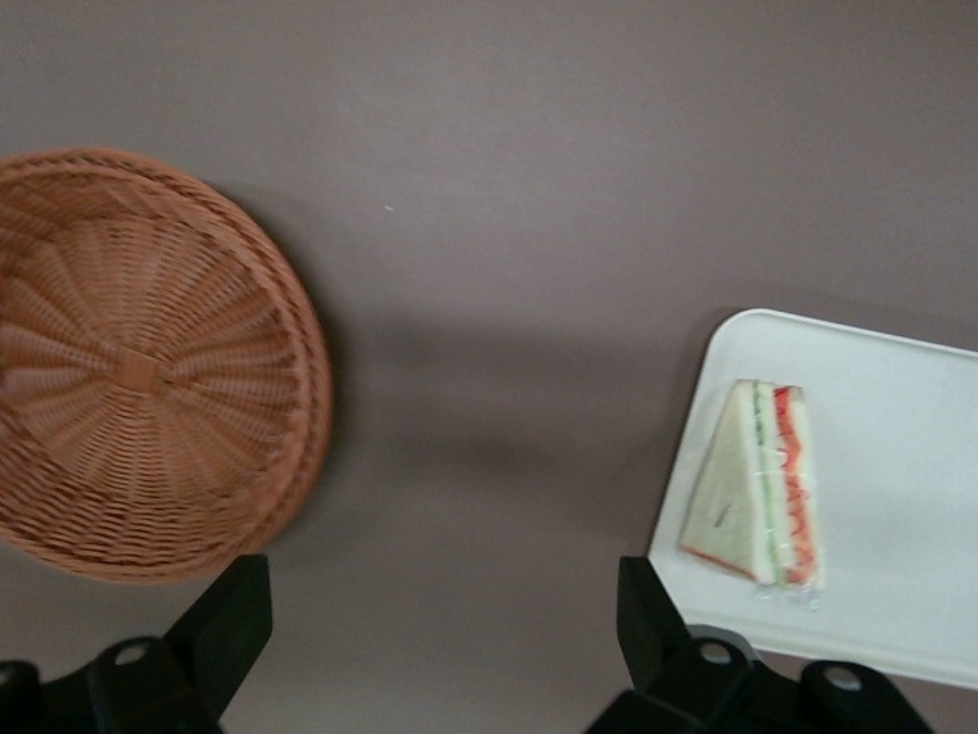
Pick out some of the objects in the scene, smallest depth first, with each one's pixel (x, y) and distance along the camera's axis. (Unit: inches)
sandwich: [752, 511]; 14.8 in
round wicker basket: [165, 386]; 16.8 in
white tray: [894, 419]; 17.3 in

